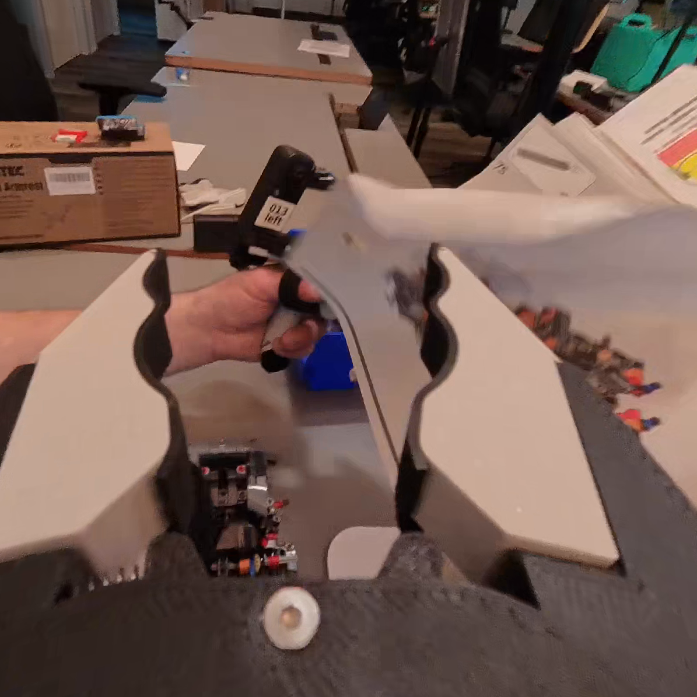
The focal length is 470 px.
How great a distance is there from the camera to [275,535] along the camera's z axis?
0.404 m

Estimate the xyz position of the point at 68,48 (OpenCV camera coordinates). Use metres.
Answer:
(-2.620, -2.806, 3.792)

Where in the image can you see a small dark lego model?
(245, 515)

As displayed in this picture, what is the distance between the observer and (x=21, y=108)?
1026 millimetres

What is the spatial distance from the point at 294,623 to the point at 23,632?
0.028m

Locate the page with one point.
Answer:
(377, 305)

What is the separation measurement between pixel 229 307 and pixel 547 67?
770 millimetres

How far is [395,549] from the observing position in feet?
0.216

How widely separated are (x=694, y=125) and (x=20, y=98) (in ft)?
4.433

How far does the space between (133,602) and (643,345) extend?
208 millimetres

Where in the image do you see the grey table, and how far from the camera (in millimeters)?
[252,400], 534 millimeters

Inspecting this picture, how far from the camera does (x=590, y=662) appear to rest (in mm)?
54

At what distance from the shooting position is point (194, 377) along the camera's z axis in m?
0.540

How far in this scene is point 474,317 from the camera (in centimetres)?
10.6

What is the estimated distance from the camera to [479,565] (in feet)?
0.239

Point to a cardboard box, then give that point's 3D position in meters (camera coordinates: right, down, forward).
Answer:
(67, 182), at (-0.402, -0.239, 0.602)

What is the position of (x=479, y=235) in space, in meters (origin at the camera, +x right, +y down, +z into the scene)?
(0.047, -0.043, 0.175)

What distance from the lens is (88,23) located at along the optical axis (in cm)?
401.1
